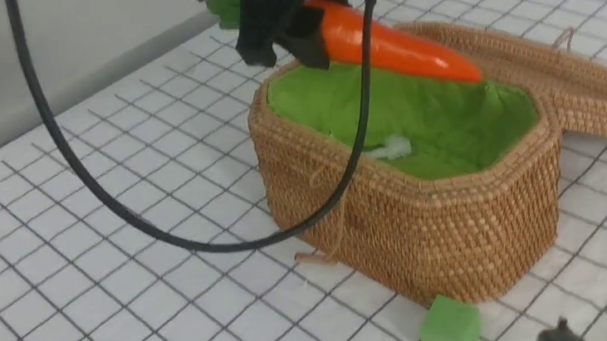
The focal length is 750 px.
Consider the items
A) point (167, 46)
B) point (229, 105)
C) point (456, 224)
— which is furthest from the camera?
point (167, 46)

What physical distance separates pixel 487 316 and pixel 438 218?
0.112m

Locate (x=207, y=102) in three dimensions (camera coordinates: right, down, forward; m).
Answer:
(-0.119, -0.084, 0.943)

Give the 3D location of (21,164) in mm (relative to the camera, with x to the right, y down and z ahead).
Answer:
(-331, -6, 910)

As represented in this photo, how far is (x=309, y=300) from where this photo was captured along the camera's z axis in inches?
25.65

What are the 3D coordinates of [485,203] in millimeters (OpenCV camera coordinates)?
(133, 24, 546)

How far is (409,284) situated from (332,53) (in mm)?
207

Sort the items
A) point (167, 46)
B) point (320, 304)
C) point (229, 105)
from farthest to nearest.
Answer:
point (167, 46)
point (229, 105)
point (320, 304)

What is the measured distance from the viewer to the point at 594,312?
58.5cm

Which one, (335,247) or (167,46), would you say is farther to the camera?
(167,46)

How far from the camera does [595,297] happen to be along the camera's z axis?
59.7 cm

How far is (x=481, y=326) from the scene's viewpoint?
0.575 meters

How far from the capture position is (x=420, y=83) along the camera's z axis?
70.6 cm

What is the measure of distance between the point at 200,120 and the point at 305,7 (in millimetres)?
431

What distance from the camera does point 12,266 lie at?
30.00 inches

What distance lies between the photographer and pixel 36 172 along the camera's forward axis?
35.05 inches

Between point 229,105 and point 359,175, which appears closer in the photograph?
point 359,175

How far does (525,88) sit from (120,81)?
600mm

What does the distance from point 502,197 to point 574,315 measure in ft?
0.403

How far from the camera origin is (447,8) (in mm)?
1027

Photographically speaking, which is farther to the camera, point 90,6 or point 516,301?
point 90,6

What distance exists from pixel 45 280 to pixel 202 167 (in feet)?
0.662

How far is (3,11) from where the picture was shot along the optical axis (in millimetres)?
1305
